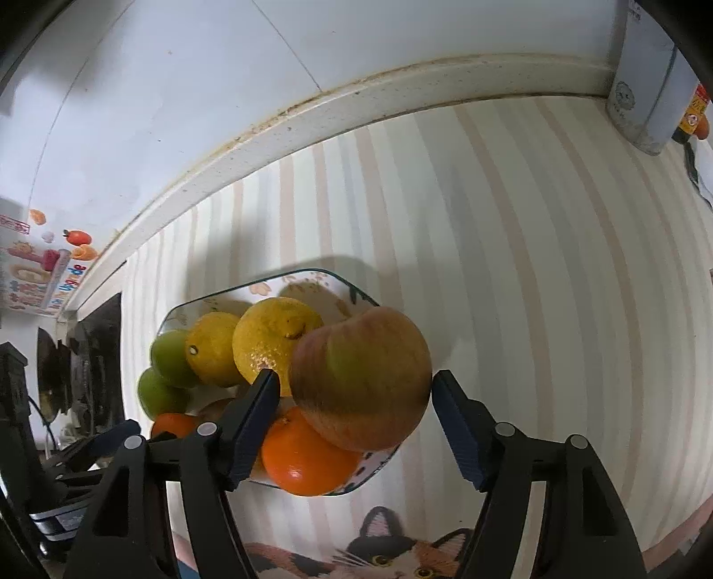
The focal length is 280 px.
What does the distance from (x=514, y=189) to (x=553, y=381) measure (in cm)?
13.8

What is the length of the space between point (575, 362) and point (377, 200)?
0.619 ft

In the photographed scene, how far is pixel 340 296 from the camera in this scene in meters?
0.178

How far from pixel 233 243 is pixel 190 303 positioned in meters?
0.074

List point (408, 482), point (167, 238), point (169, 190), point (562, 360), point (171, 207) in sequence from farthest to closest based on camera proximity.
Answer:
point (167, 238) → point (171, 207) → point (169, 190) → point (408, 482) → point (562, 360)

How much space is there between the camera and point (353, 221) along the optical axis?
20.9cm

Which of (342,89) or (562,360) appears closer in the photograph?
(562,360)

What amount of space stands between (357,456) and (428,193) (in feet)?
0.605

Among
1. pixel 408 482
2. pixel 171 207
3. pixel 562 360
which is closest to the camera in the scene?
pixel 562 360

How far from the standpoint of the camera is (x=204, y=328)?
0.569ft

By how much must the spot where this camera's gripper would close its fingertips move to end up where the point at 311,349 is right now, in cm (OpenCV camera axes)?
(-1.8, -1.8, -2.3)

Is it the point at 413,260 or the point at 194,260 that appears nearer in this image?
the point at 413,260

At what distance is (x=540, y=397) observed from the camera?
0.142m

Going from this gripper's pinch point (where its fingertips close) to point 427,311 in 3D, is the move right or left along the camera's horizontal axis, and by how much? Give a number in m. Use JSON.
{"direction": "right", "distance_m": 0.047}

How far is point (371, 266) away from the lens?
0.198 m

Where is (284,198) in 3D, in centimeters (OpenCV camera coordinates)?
(-6.6, -9.7, 23.9)

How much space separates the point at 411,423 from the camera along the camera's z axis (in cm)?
10.3

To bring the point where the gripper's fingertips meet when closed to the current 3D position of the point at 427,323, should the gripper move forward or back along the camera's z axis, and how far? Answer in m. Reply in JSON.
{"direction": "forward", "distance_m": 0.049}

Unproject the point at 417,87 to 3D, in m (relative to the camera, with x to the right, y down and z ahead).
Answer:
(0.054, -0.186, 0.180)

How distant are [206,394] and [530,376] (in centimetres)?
27.3

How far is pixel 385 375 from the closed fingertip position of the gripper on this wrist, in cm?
3.9

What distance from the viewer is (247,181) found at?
0.866 ft

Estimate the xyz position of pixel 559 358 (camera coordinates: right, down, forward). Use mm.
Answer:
(134, 37, 141)

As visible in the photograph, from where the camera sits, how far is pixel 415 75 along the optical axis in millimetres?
167

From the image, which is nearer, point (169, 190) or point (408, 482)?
point (408, 482)

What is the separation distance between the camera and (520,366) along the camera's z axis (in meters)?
0.151

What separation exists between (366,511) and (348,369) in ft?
0.512
